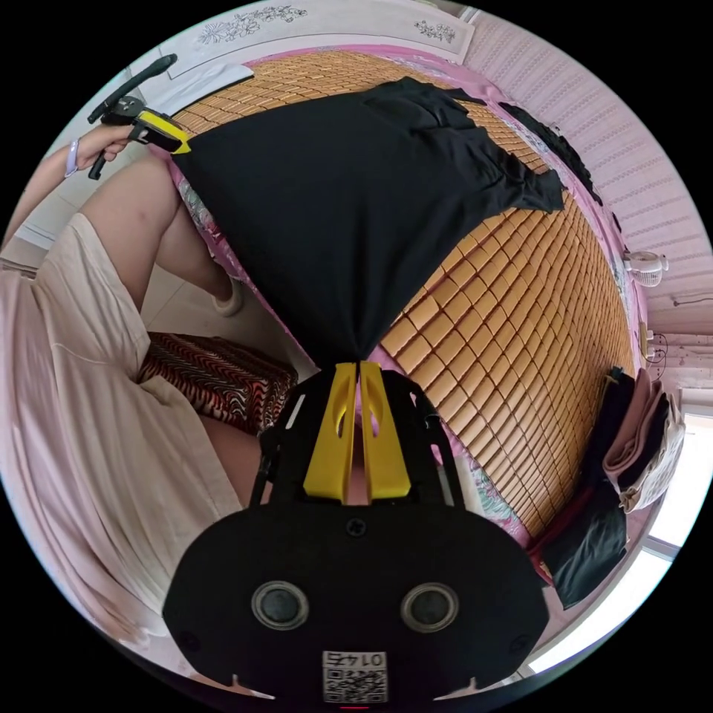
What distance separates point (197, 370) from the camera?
0.239 meters

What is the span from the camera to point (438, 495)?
0.055m

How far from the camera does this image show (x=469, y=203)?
193mm

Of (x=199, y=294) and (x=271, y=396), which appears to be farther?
(x=199, y=294)

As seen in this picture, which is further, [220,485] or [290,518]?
[220,485]

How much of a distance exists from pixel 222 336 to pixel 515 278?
31.96 inches

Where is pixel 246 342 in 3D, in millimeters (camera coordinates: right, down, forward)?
(-373, -70, 655)

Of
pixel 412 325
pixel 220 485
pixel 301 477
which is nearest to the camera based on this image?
pixel 301 477

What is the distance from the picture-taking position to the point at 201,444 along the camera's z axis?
0.134m

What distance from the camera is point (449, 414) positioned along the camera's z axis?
0.673 feet

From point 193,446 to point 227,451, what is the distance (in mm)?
32

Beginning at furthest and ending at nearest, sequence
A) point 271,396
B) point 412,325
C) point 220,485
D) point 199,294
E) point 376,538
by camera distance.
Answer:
1. point 199,294
2. point 271,396
3. point 412,325
4. point 220,485
5. point 376,538

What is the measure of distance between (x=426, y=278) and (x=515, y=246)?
18.9cm

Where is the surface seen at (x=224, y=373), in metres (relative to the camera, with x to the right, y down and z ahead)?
(-0.202, 0.018, 0.287)

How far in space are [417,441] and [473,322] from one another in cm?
19.3

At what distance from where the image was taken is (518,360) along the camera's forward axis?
0.727ft

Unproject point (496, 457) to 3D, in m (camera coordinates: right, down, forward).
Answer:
(0.185, 0.123, 0.218)

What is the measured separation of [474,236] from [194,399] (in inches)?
15.19

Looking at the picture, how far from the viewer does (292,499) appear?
0.178 ft

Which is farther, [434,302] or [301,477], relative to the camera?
[434,302]

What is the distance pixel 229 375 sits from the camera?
0.289m

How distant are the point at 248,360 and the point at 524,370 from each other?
0.518 meters

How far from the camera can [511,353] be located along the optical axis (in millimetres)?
220
